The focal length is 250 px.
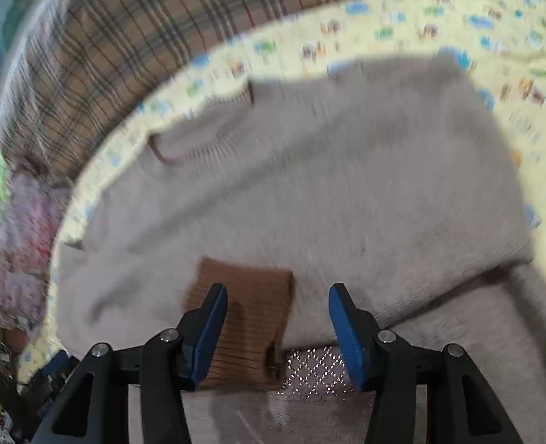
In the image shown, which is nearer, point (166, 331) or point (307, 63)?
point (166, 331)

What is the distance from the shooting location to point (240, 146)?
0.653 feet

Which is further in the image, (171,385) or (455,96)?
(455,96)

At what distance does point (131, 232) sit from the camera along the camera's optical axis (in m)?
0.237

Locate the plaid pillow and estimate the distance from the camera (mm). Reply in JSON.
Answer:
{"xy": [120, 43], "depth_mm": 251}

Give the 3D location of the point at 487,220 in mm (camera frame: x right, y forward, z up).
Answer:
(97, 80, 2)

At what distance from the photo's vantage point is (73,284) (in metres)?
0.259

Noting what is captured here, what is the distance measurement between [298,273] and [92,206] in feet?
1.255

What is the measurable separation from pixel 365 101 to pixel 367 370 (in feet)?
0.529

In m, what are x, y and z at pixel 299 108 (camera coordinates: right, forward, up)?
(0.022, 0.193, 0.097)

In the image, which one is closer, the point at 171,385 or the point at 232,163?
the point at 171,385

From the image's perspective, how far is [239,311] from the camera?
13.2 centimetres

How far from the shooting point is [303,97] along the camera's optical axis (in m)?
0.197

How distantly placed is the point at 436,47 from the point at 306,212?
0.664 feet

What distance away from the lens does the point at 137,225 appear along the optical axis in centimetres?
23.5

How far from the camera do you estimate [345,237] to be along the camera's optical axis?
0.129m

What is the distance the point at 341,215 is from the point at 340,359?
7.9 cm

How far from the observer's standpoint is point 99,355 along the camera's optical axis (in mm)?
59

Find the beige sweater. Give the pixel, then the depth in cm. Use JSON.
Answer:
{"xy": [319, 186], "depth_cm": 15.1}
